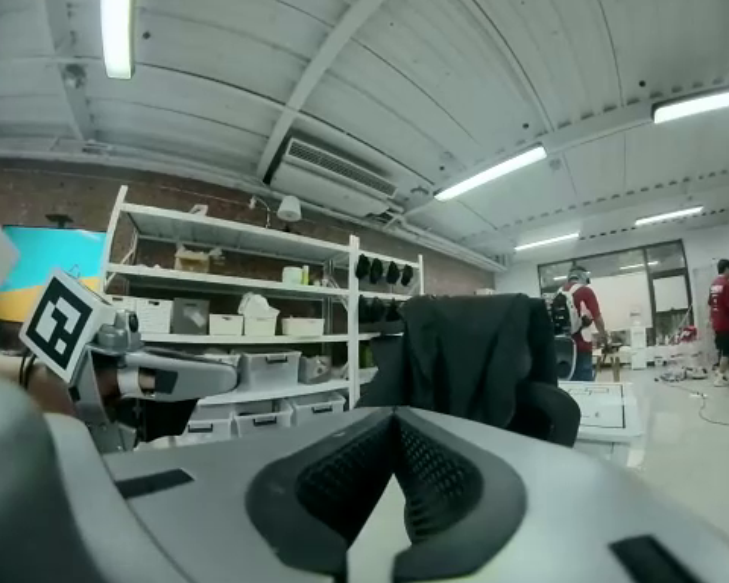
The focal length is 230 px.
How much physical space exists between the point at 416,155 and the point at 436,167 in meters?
0.326

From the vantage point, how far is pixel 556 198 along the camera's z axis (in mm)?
2611

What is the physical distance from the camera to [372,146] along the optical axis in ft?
7.224

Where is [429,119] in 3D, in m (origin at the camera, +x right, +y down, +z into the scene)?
(0.547, -1.603, 1.766)

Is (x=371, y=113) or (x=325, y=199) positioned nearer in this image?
(x=371, y=113)

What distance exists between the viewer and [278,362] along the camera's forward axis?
5.805ft

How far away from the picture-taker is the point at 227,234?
72.38 inches

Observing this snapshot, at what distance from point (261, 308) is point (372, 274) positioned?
1.122 meters

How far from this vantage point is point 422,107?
1.640 metres

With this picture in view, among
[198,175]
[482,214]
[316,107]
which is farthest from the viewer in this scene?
[482,214]

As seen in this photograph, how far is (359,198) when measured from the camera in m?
2.642

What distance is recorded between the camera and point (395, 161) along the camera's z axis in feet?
7.630

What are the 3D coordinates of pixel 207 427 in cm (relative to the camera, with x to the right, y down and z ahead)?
(-110.5, 91.1, 130.9)

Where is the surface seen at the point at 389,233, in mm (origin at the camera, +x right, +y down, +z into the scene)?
(383, -926, 3531)

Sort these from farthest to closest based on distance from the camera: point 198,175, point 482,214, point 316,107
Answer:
point 482,214 → point 198,175 → point 316,107

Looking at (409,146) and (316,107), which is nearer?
(316,107)

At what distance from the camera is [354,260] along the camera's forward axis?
2.284 metres

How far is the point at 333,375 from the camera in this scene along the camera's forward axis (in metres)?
2.176

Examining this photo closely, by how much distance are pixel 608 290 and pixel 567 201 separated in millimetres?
2896

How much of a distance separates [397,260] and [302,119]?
1702 mm

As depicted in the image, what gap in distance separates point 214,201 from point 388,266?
2.033 metres

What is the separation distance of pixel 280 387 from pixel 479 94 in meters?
2.920

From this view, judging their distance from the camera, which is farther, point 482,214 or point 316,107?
point 482,214
